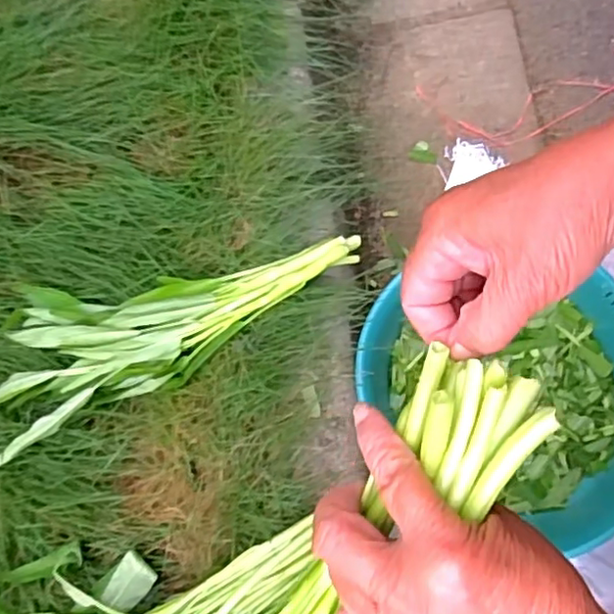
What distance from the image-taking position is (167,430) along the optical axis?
67.0 centimetres

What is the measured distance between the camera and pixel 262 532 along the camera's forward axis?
0.583m

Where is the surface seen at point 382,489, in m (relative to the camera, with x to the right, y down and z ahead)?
(0.032, 0.074, 0.252)

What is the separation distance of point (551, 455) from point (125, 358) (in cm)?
45.2

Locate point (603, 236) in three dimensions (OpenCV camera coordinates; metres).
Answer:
(0.117, -0.028, 0.225)

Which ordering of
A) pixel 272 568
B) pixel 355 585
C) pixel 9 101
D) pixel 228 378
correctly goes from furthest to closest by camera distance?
pixel 9 101 > pixel 228 378 > pixel 272 568 > pixel 355 585

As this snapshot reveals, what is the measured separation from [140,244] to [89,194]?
0.091 metres

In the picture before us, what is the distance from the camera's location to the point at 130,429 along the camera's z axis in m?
0.690

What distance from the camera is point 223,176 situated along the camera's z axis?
2.165 feet

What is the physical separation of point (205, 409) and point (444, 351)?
0.417 metres

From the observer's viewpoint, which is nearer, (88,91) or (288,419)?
(288,419)

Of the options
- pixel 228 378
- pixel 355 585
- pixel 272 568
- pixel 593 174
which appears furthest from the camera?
pixel 228 378

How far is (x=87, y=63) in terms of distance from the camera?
799mm

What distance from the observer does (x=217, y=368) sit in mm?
643

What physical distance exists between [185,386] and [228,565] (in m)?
0.187

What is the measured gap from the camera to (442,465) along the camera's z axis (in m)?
0.251

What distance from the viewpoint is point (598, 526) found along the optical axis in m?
0.543

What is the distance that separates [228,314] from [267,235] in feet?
0.286

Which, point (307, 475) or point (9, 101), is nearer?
point (307, 475)

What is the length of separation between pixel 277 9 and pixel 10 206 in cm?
37.7

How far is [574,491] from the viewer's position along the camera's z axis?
2.052 ft

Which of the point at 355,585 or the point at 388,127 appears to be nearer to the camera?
the point at 355,585

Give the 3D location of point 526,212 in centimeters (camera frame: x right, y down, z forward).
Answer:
(8.5, -3.7, 22.6)
